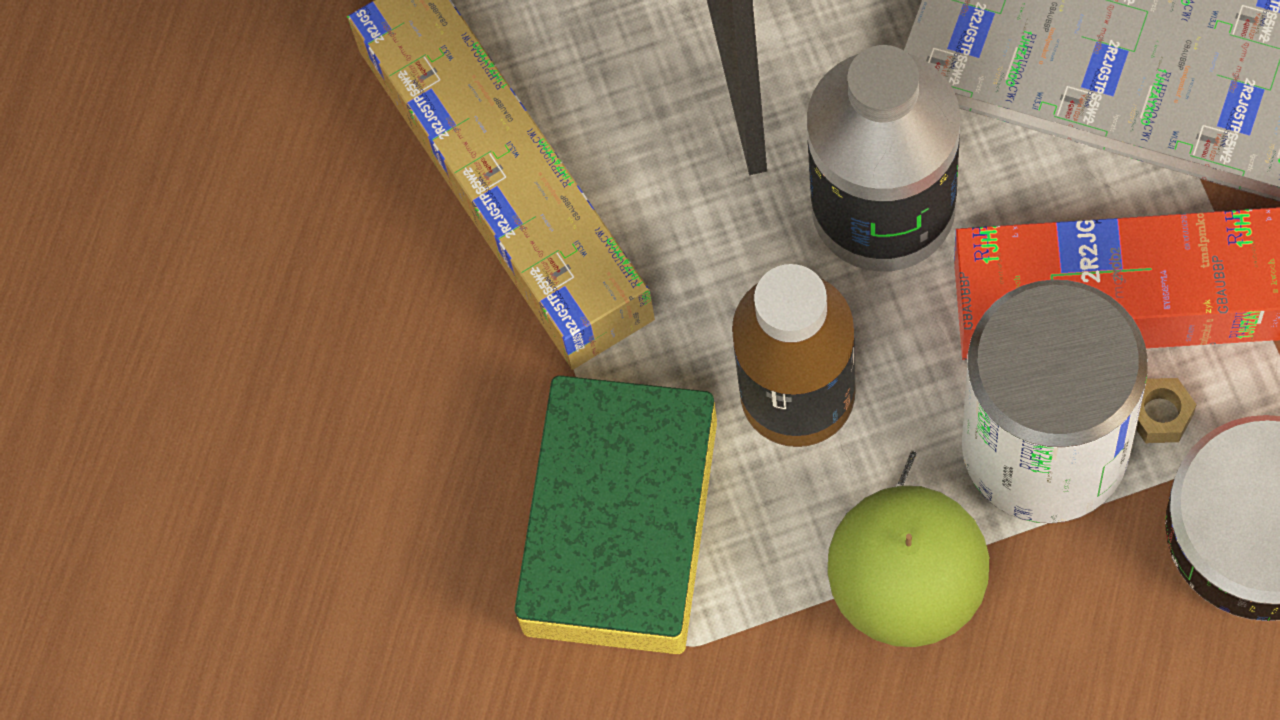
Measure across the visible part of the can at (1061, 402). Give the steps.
Real span ≈ 7.1 cm
Endpoints: (966, 384), (1137, 418)
Apparent span = √((1137 − 966)² + (418 − 384)²) = 174 px
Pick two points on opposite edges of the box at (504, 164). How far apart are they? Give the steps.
Real span ≈ 4.8 cm
Endpoints: (457, 196), (545, 138)
Apparent span = √((545 − 457)² + (196 − 138)²) = 105 px
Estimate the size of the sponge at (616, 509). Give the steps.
Real span ≈ 11.6 cm
Endpoints: (597, 644), (634, 383)
Apparent span = √((634 − 597)² + (644 − 383)²) = 264 px
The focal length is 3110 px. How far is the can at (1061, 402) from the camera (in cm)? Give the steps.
Depth = focal length × real span / apparent span = 3110 × 7.1 / 174 = 126.9 cm
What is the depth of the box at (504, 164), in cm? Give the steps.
Depth = focal length × real span / apparent span = 3110 × 4.8 / 105 = 142.2 cm
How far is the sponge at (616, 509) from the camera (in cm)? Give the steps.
Depth = focal length × real span / apparent span = 3110 × 11.6 / 264 = 136.7 cm
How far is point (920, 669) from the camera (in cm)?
135.4
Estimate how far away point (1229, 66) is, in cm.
142.8
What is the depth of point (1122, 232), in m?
1.38
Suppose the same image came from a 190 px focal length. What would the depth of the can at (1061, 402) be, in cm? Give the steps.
Depth = focal length × real span / apparent span = 190 × 7.1 / 174 = 7.8 cm
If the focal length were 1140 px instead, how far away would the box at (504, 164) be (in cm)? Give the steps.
Depth = focal length × real span / apparent span = 1140 × 4.8 / 105 = 52.1 cm
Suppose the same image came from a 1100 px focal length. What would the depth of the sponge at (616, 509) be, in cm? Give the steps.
Depth = focal length × real span / apparent span = 1100 × 11.6 / 264 = 48.3 cm
